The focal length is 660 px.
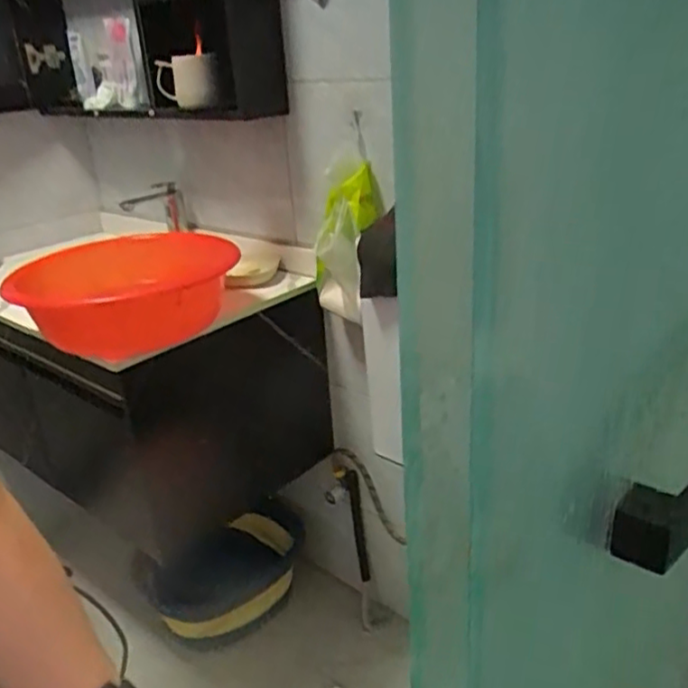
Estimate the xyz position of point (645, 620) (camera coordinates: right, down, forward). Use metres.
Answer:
(0.257, 0.236, 0.567)

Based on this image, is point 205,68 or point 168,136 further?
point 168,136

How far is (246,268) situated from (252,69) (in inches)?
13.26

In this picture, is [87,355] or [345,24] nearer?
[345,24]

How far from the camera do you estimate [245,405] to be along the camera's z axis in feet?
4.058

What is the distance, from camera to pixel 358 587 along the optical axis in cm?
134.7

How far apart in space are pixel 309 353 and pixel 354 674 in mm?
608

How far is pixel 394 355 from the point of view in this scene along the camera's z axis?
1.005 m

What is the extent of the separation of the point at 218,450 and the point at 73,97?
2.362 ft

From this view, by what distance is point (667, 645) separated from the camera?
58.7 cm

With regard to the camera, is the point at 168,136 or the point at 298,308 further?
the point at 168,136

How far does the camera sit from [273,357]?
1182 mm

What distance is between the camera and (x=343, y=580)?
1.363 meters

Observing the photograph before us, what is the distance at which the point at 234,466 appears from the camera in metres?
1.328

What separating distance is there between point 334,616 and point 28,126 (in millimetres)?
1147

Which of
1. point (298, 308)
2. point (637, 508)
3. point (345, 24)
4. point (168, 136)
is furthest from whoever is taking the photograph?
point (168, 136)

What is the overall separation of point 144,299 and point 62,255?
0.217m

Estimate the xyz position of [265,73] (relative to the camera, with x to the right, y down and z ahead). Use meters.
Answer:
(-0.118, -0.409, 1.005)

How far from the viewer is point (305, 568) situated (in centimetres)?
138.9

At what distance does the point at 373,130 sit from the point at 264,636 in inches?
37.97

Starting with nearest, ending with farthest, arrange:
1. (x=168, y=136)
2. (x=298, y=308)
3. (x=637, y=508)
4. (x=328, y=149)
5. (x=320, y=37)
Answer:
(x=637, y=508), (x=320, y=37), (x=328, y=149), (x=298, y=308), (x=168, y=136)

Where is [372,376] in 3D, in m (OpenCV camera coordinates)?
(0.047, 0.053, 1.101)

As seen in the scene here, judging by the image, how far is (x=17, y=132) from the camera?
1.321 metres
